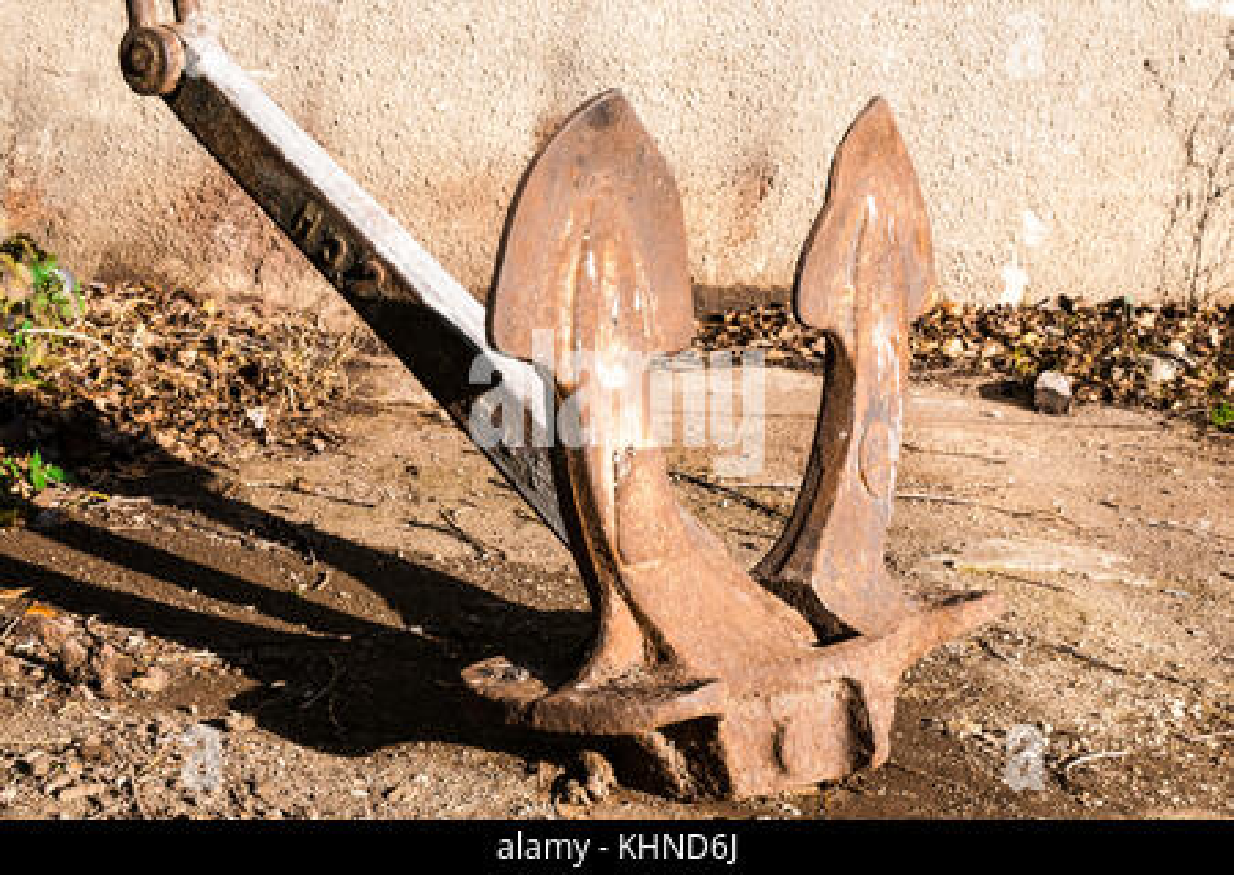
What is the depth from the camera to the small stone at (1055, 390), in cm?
504.7
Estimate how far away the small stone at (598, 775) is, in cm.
266.5
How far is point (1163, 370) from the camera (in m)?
5.346
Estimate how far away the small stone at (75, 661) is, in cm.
305.5
